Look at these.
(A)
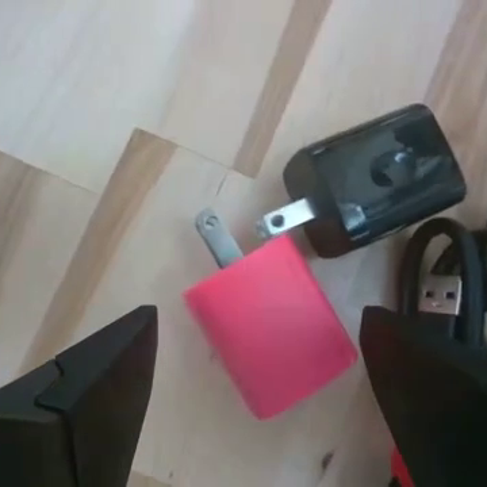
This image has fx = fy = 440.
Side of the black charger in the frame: right.
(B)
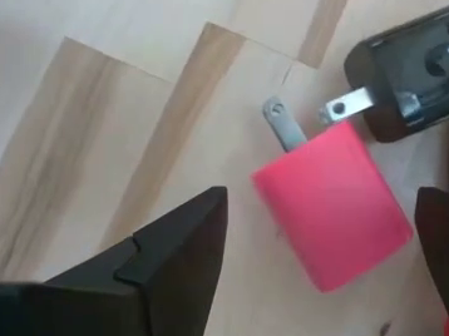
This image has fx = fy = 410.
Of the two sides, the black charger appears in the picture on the right.
